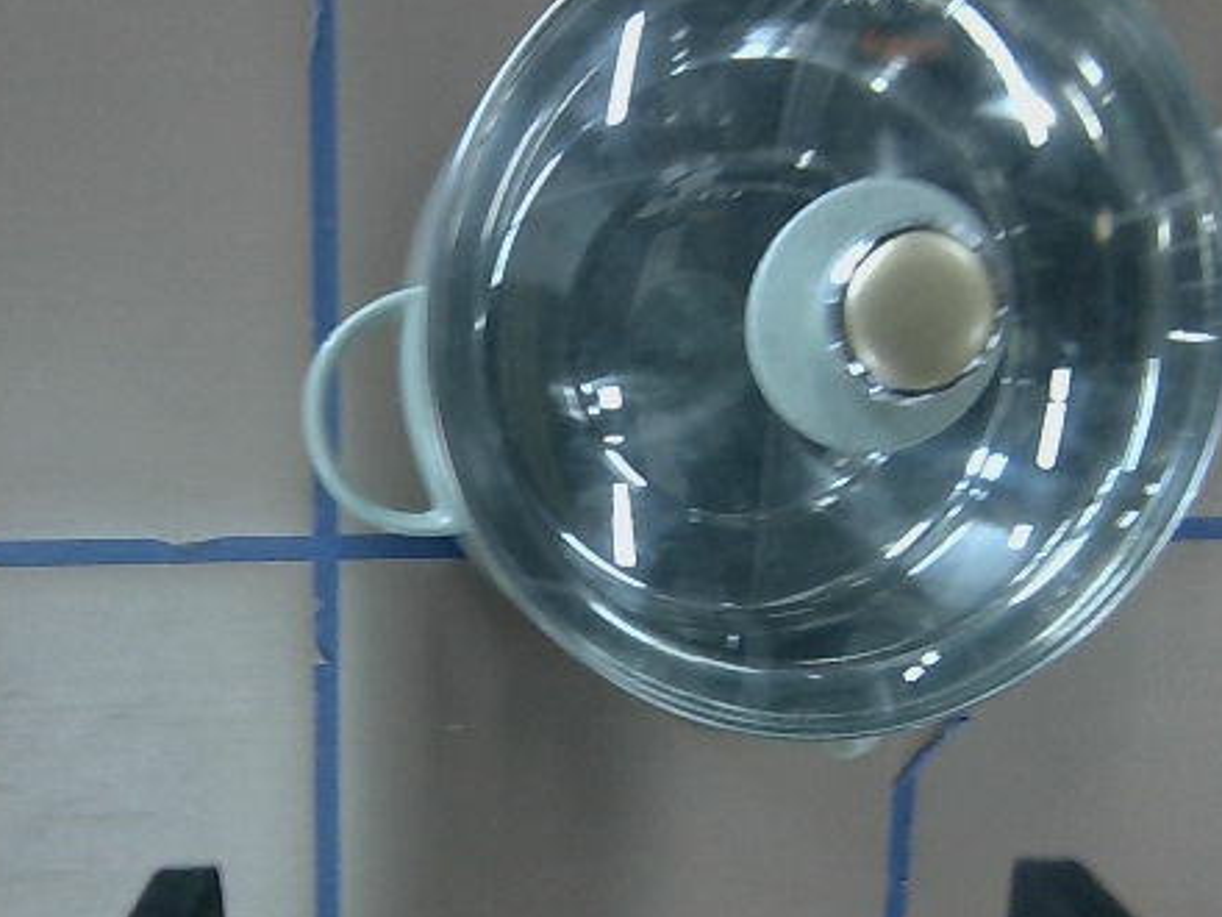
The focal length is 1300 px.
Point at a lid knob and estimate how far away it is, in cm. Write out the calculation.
Position in the image: (920, 312)
Opposite edges: (863, 366), (973, 256)
Size in the image = √((973 − 863)² + (366 − 256)²) = 156 px
Physical size ≈ 3.6 cm
Depth = focal length × physical size / size in the image = 1300 × 3.6 / 156 = 30.0 cm
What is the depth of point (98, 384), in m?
0.478
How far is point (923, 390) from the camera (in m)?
0.313
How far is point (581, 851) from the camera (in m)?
0.531
